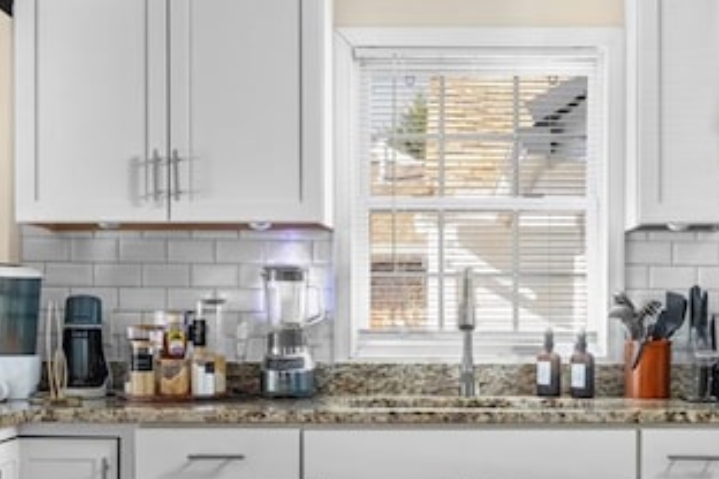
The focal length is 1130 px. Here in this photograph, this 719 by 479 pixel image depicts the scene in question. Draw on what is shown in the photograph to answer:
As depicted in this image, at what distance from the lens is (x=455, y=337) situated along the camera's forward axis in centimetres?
380

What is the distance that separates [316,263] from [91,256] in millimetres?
739

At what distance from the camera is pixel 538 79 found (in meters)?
3.85

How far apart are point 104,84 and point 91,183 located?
30cm

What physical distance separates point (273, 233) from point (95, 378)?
727 mm

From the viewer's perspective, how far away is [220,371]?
11.6 feet

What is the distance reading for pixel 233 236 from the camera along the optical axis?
12.4 ft

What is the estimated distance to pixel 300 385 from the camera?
139 inches

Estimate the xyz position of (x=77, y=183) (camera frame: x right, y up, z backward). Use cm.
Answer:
(-85, 16, -354)

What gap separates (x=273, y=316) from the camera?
365cm

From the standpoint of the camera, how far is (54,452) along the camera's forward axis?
3120 mm

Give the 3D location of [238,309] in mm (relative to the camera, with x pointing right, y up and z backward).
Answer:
(-395, -233, -3769)

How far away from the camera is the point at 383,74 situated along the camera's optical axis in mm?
3879

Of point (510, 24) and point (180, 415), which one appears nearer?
point (180, 415)

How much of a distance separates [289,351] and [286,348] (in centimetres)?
1

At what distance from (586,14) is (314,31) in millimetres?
913

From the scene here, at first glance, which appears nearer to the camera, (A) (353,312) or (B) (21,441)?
(B) (21,441)

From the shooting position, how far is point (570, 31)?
12.2 feet

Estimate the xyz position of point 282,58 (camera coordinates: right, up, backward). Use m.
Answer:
(-0.23, 0.54, -3.51)

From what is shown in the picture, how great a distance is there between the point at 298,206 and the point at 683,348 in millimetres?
1314
